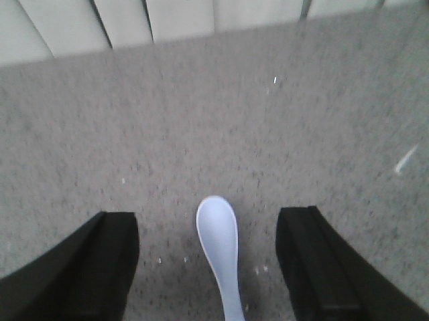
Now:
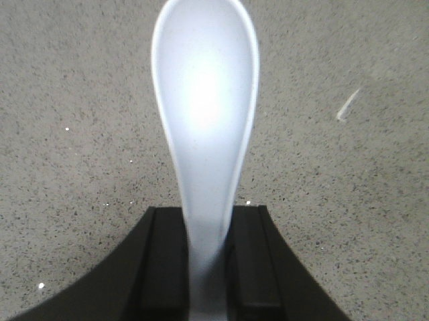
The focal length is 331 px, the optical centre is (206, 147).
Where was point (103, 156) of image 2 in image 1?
[155, 203]
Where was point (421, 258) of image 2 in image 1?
out of view
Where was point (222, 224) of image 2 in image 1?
moved
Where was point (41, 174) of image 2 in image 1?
hidden
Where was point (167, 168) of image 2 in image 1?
hidden
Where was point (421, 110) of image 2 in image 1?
out of view
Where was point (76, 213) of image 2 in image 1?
hidden
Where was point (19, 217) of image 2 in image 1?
hidden
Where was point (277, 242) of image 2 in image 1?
on the gripper
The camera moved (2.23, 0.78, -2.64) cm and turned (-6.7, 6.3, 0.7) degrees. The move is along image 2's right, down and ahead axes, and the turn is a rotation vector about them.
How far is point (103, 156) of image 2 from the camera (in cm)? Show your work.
Match in image 1: (155, 203)
Lens distortion: small
With the camera's turn undone = (155, 203) rotated by (6.7, -6.3, -0.7) degrees = (118, 165)
Disparity in x = 118 − 103 = 15 px
Pixels from centre = 118 − 206 = -88 px
Depth = (focal length × move right − pixels from centre × move ahead) ÷ disparity = (331 × 2.23 − (-88) × (-2.64)) ÷ 15 = (738.13 − 232.32) ÷ 15 = 505.81 ÷ 15 = 33.7 cm
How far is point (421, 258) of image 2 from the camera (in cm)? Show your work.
Match in image 1: out of view, so can't triangulate
Depth by eye ≈ 31.4 cm
